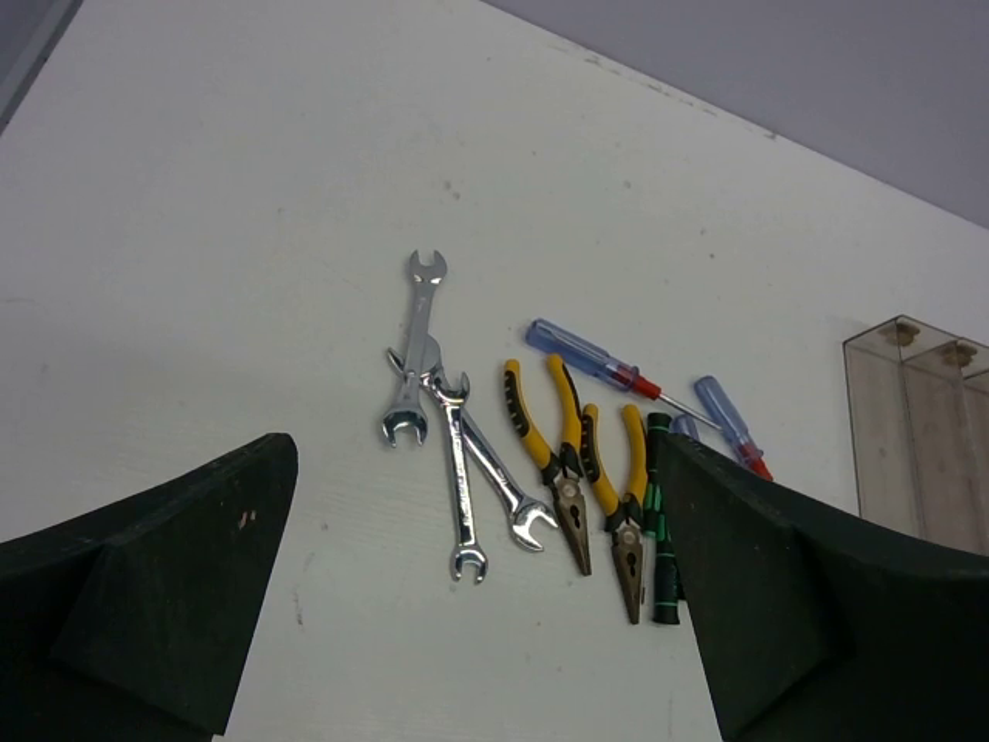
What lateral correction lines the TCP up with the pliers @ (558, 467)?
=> Estimate: 1.9 in right.
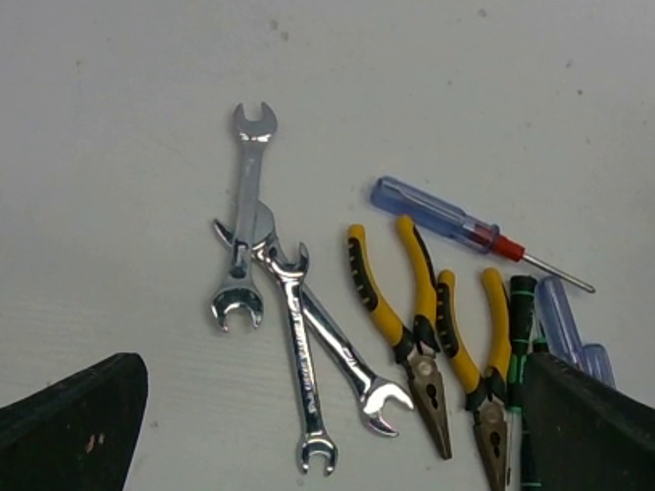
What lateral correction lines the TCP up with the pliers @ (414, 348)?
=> Estimate: 1.7 in right.
